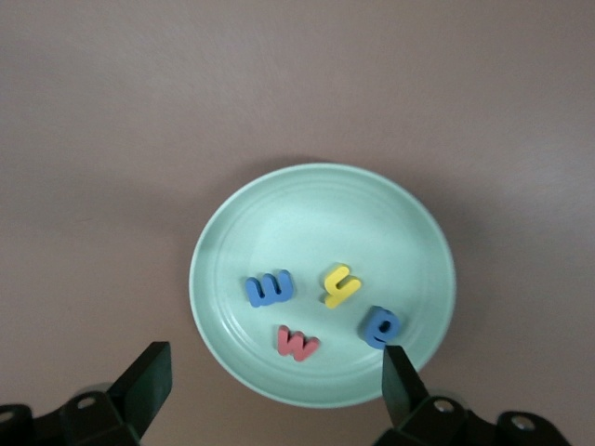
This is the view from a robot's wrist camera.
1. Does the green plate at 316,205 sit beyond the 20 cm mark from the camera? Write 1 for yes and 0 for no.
1
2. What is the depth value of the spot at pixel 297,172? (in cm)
25.9 cm.
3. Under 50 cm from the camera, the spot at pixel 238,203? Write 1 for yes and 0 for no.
1
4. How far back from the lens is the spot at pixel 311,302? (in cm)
29.8 cm.
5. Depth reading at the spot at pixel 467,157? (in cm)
26.8 cm.
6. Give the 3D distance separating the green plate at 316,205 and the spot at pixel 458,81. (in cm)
13.5 cm.
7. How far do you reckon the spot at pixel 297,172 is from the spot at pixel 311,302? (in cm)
11.0 cm.
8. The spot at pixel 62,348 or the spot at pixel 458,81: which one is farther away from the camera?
The spot at pixel 62,348.
